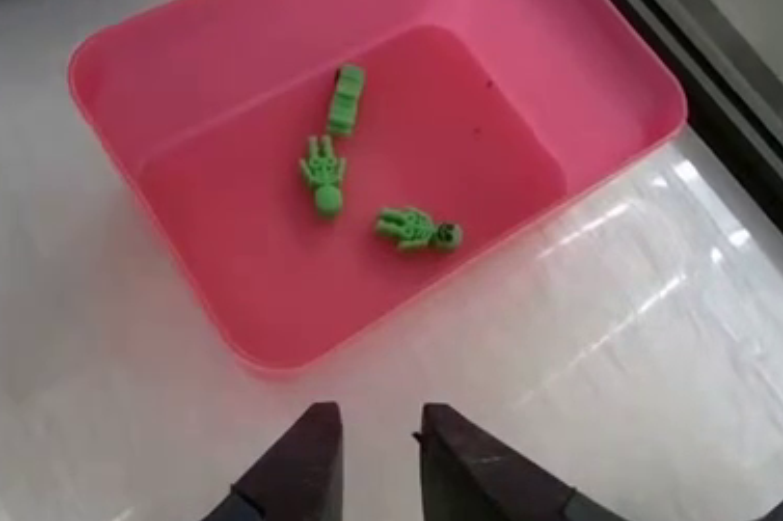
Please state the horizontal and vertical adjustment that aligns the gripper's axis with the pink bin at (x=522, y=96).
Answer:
right 74 mm / up 47 mm
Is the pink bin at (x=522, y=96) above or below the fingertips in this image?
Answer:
above
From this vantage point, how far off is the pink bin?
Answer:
~299 mm
